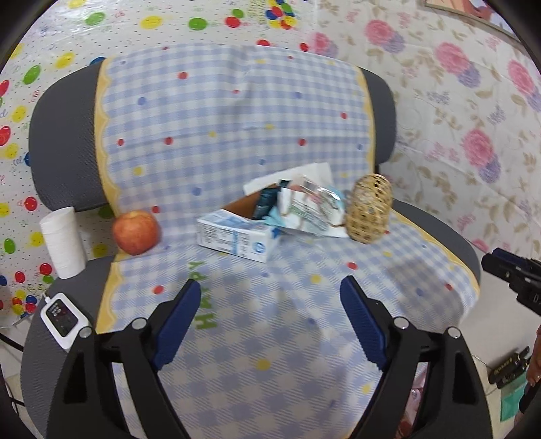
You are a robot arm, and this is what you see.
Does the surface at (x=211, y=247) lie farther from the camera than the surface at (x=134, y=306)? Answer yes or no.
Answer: Yes.
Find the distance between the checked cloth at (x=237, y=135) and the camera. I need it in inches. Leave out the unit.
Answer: 12.9
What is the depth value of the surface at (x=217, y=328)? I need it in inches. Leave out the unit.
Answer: 7.5
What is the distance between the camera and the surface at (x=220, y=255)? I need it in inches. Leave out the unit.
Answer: 11.2
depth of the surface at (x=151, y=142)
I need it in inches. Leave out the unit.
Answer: 10.5
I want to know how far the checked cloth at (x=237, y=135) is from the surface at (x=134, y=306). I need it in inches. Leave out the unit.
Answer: 12.0
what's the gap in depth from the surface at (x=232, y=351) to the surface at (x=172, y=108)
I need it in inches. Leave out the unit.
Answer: 3.6
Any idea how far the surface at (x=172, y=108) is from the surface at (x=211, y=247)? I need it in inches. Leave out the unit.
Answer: 8.9
